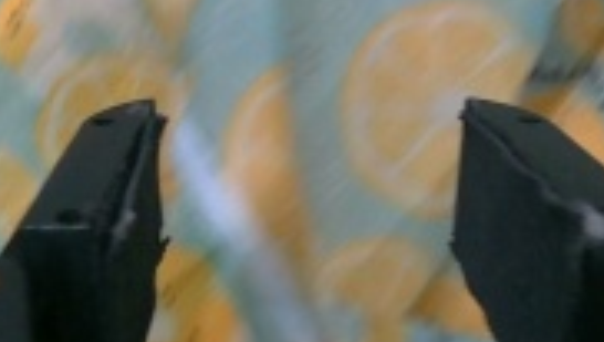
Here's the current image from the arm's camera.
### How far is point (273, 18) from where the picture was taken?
The picture puts point (273, 18) at a depth of 18.8 centimeters.

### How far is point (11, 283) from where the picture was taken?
The picture puts point (11, 283) at a depth of 6.6 centimeters.

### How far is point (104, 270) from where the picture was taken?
The picture puts point (104, 270) at a depth of 7.2 centimeters.

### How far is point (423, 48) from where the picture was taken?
The picture puts point (423, 48) at a depth of 18.4 centimeters.

